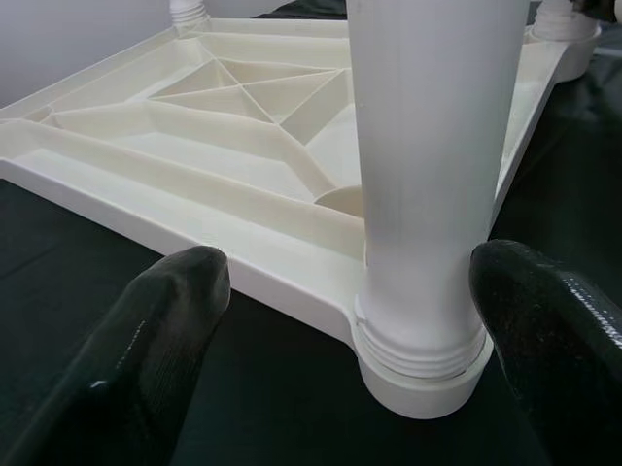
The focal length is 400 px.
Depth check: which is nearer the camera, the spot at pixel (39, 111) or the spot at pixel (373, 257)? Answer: the spot at pixel (373, 257)
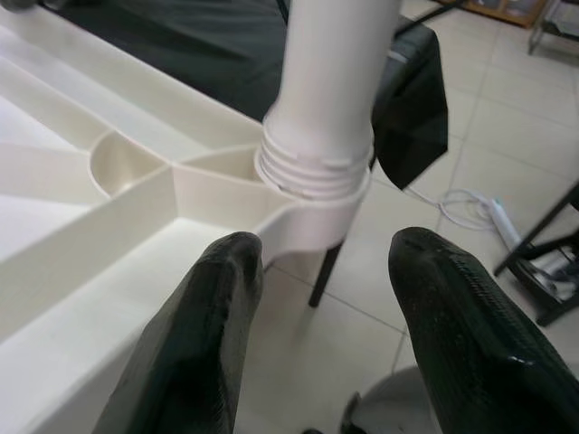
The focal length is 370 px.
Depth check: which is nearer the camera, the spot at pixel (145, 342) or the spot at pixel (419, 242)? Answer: the spot at pixel (145, 342)
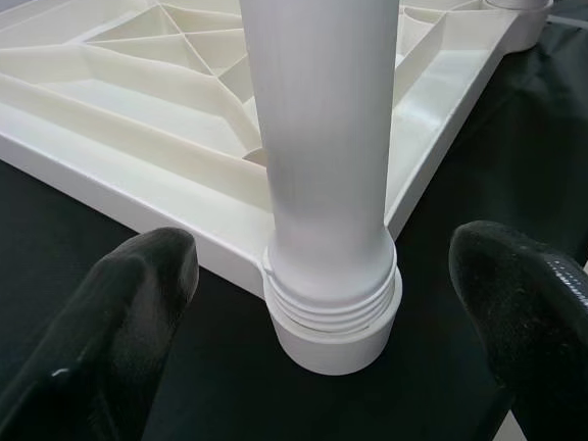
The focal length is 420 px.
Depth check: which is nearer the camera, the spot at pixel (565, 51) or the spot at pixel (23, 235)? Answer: the spot at pixel (23, 235)
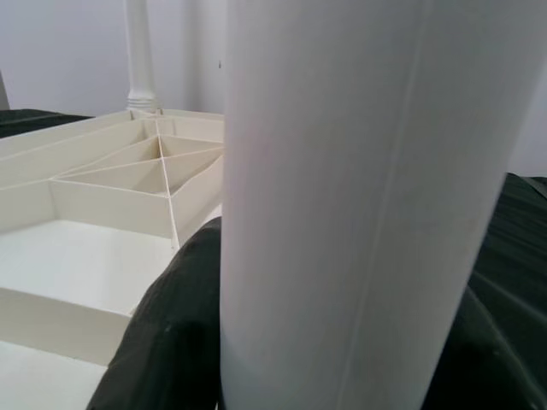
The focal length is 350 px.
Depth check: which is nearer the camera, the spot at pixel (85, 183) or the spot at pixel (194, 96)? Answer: the spot at pixel (85, 183)
